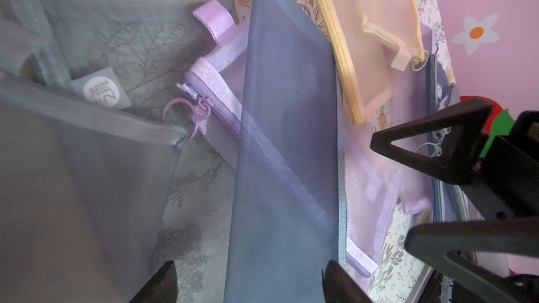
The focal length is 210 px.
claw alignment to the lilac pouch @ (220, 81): left: 1.8 centimetres, then up: 6.5 centimetres
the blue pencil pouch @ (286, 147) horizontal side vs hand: right
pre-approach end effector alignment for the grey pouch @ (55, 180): left: 9.4 centimetres, then up: 2.9 centimetres
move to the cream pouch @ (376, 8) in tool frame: right: 12.5 centimetres, then up: 10.8 centimetres, then forward: 19.2 centimetres
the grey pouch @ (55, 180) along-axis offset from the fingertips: 2.1 centimetres
